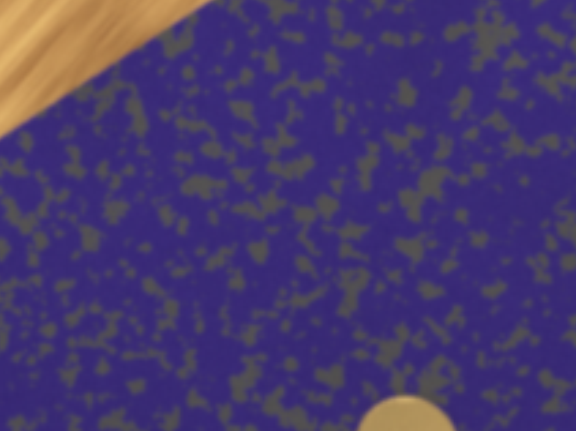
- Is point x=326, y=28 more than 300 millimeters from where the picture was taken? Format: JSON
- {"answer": false}
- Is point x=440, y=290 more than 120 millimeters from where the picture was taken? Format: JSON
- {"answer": true}
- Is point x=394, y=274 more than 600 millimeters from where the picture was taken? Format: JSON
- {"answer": false}
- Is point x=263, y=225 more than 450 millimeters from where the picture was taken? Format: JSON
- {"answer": false}
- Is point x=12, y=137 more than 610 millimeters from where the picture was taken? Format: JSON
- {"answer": false}
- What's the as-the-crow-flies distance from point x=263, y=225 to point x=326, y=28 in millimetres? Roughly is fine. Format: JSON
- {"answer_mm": 47}
